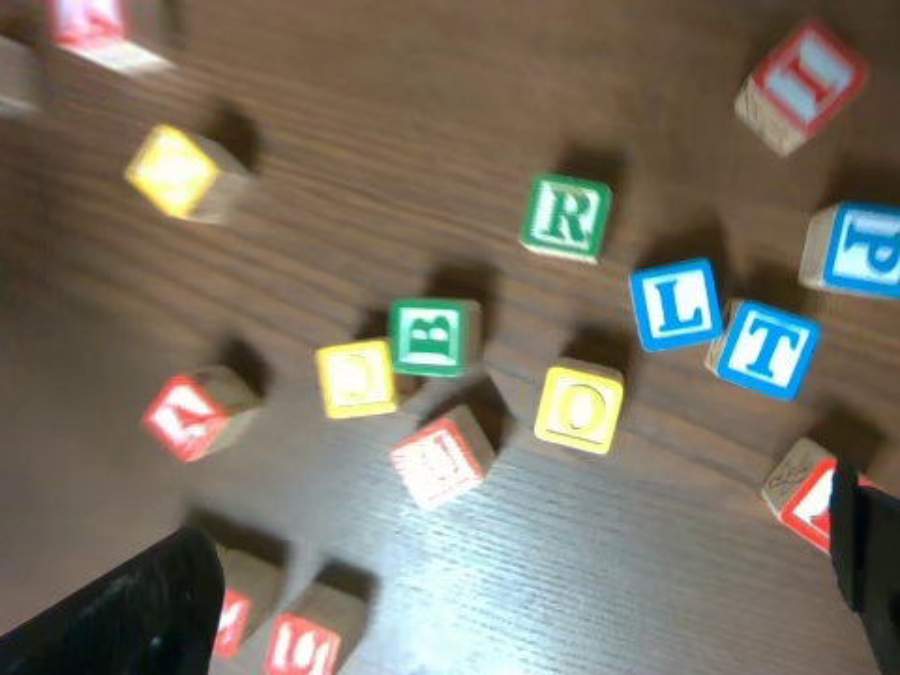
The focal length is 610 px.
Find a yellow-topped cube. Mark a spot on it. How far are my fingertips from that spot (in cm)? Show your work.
Where the fingertips would meet: at (508, 558), depth ≈ 9.5 cm
Yellow-topped cube: at (584, 385), depth ≈ 23.7 cm
Forward = object depth - fingertip depth = 23.7 - 9.5 = 14.2 cm
Right of the fingertips ≈ 2.9 cm
Down from the fingertips ≈ -1.5 cm
Total distance = √(forward² + right² + down²) = √(14.2² + 2.9² + (-1.5)²) = 14.6 cm
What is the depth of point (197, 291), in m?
0.296
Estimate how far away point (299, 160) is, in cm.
28.1
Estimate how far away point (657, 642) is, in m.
0.273
